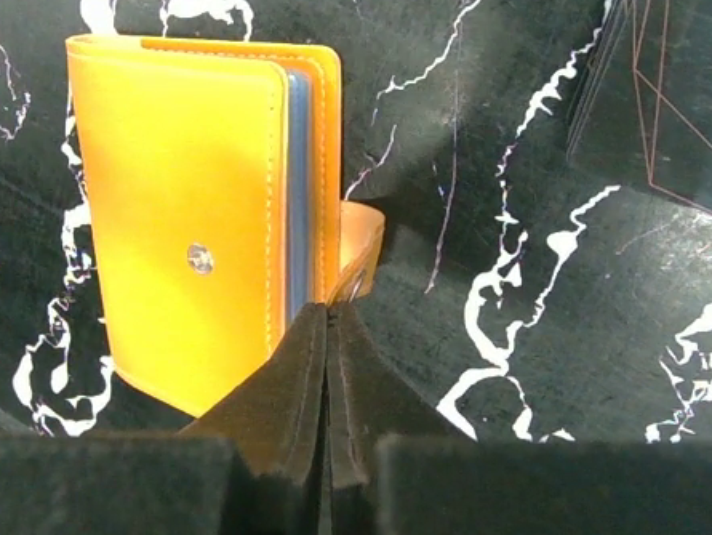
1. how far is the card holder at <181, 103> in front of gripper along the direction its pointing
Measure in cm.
Something like 4.8 cm.
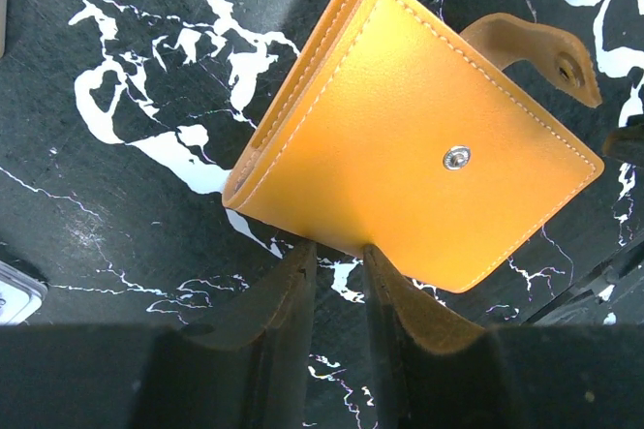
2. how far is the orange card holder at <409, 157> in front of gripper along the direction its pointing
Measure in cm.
Something like 0.7 cm.
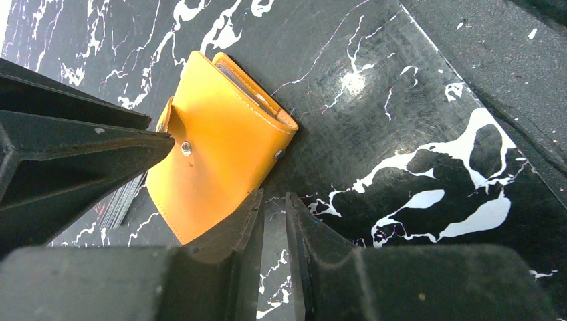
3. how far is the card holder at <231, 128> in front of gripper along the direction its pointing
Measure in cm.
Something like 2.8 cm.
